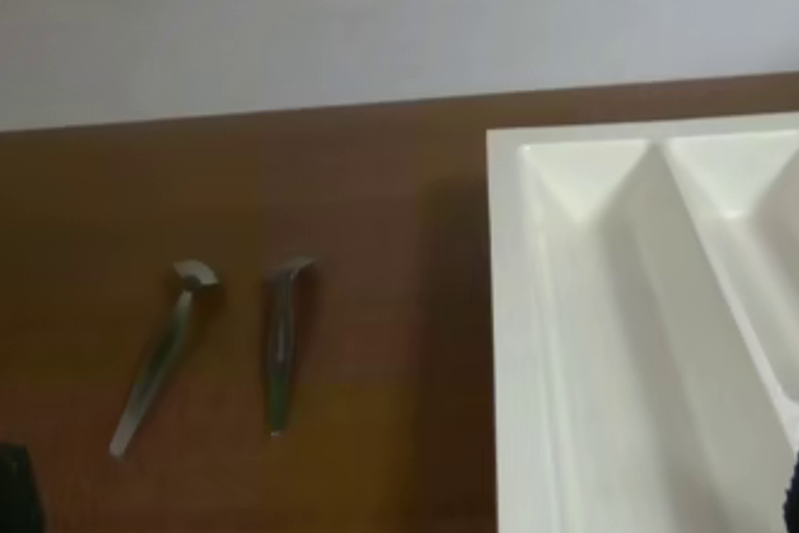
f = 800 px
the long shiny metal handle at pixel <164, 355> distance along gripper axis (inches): 9.2
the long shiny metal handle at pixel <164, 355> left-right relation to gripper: left
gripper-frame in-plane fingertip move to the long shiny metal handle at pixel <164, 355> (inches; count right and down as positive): -4.8, 6.3
